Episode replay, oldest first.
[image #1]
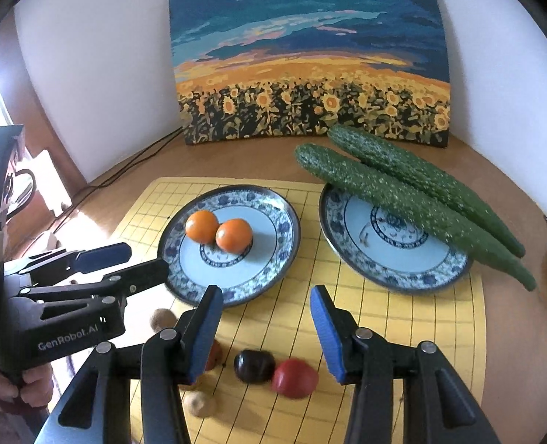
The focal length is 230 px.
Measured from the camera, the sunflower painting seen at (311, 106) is 32.8 centimeters away.
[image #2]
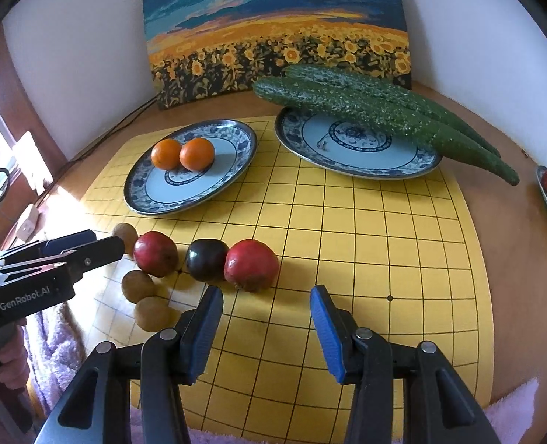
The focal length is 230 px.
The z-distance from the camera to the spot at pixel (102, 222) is 20.0 centimeters.
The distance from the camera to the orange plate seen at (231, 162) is 21.0 centimeters.
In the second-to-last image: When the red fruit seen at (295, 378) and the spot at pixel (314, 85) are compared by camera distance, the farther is the spot at pixel (314, 85).
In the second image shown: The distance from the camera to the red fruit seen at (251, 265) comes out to 11.6 centimeters.
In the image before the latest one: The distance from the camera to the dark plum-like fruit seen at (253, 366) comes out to 12.7 centimeters.
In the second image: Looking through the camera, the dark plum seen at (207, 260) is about 12.7 centimeters away.
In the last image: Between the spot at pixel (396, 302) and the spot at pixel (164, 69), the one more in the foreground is the spot at pixel (396, 302).
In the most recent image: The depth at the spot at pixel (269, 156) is 21.4 centimeters.
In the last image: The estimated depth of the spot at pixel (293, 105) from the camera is 21.6 centimeters.
